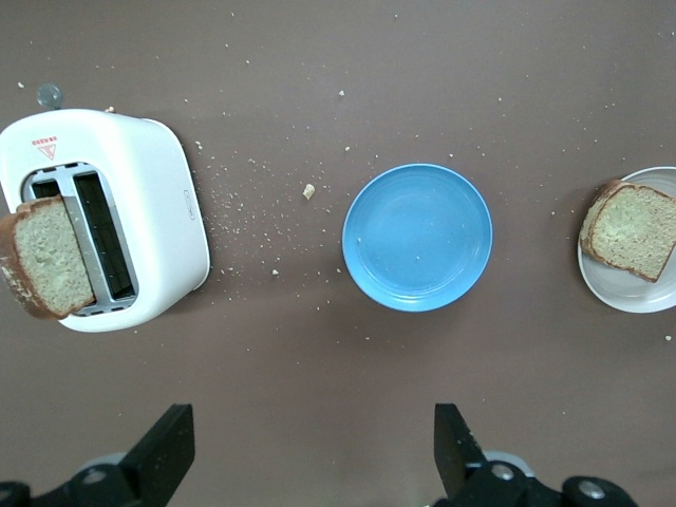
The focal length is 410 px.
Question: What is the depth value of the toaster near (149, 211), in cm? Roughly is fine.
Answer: 41 cm.

